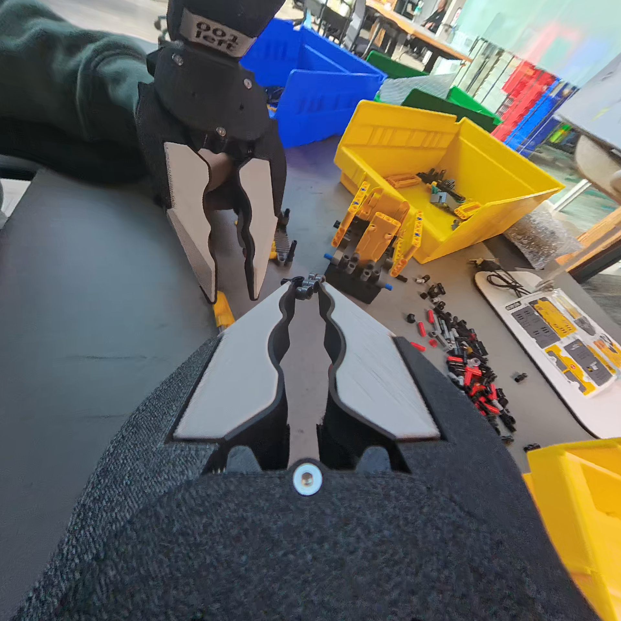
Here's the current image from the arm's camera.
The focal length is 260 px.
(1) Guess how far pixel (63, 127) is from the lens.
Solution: Around 25.4 cm.
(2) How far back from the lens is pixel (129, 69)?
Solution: Approximately 22.1 cm.
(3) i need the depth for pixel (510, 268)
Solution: It's about 41.9 cm away.
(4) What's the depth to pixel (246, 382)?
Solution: Looks like 7.7 cm.
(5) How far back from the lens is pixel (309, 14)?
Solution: I'd say 197.0 cm.
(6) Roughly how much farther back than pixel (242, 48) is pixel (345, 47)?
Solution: Approximately 248.3 cm.
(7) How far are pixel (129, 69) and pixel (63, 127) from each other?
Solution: About 9.7 cm, straight-line.
